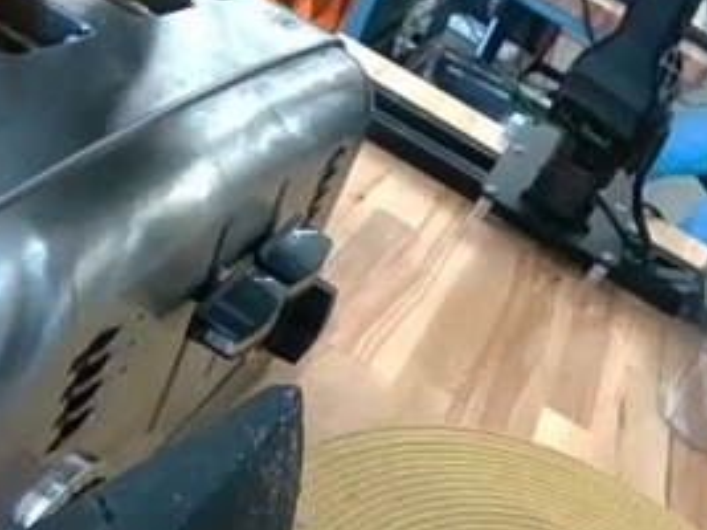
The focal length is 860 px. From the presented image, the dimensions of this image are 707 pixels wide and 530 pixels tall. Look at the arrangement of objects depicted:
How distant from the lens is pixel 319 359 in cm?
48.8

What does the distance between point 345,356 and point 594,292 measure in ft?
0.878

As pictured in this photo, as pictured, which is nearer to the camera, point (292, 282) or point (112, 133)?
point (112, 133)

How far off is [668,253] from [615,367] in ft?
0.622

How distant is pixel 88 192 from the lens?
216 mm

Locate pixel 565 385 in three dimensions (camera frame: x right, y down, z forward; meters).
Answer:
(0.142, 0.080, 0.560)

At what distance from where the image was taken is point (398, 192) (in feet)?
2.236

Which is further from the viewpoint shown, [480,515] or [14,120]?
[480,515]

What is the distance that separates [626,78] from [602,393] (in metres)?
0.229

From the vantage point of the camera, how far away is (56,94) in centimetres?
23.4

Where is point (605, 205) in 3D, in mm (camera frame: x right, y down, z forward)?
(218, -51, 724)

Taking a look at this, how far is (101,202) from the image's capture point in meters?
0.217

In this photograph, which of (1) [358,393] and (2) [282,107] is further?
(1) [358,393]

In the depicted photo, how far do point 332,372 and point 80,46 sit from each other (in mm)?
267

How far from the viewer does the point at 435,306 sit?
0.575 m

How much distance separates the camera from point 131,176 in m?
0.229

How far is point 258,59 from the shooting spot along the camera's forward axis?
29.8 cm

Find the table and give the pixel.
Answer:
[472, 311]
